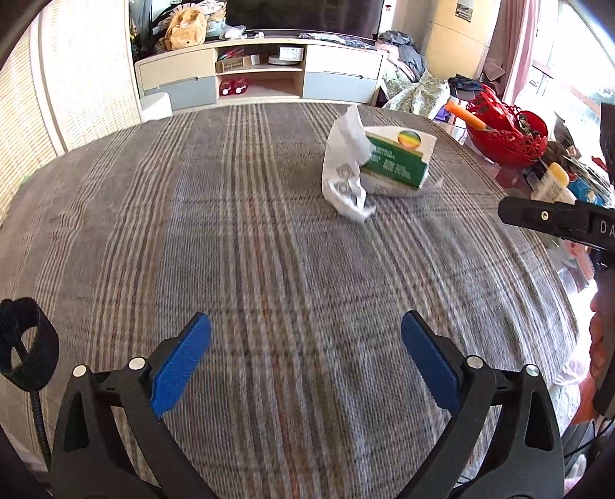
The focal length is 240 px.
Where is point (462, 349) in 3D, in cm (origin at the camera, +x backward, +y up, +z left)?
(-13.9, -7.7, -11.7)

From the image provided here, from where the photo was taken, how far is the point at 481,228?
22.1 cm

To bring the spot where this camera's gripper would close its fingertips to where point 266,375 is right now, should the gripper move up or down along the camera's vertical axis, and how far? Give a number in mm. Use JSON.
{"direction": "down", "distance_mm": 41}

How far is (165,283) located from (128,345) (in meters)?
0.056

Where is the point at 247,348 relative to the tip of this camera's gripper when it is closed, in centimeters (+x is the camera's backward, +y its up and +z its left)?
(-0.2, -2.8, 3.7)

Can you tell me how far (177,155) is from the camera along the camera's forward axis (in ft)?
0.816

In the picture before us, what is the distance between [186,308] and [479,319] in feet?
0.750

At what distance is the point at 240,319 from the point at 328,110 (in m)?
0.366

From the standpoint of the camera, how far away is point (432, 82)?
45.44 inches

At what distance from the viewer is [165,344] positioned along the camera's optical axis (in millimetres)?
77

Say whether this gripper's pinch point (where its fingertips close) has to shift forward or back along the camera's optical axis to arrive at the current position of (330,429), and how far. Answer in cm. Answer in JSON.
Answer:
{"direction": "back", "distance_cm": 2.4}

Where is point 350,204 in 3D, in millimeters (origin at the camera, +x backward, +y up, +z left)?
(-198, 36, -36)

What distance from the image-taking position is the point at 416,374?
129 mm

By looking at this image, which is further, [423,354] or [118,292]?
[118,292]

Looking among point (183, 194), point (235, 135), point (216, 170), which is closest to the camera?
point (183, 194)

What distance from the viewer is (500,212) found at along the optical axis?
0.118 metres

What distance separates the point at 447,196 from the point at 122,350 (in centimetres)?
35.4

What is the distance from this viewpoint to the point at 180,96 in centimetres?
101.5

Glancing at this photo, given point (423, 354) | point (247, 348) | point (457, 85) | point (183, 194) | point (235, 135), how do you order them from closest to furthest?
1. point (423, 354)
2. point (247, 348)
3. point (183, 194)
4. point (235, 135)
5. point (457, 85)

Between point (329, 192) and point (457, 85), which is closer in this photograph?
point (329, 192)

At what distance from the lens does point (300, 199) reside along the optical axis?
215 millimetres

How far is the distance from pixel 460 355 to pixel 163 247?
20.5 cm

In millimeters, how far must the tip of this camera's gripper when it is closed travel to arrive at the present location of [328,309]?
28

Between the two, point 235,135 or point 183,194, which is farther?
point 235,135

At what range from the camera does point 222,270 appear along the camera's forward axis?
163 millimetres

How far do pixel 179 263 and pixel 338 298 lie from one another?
0.121 meters

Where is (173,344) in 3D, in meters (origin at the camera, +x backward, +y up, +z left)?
(-0.077, -0.039, 0.054)
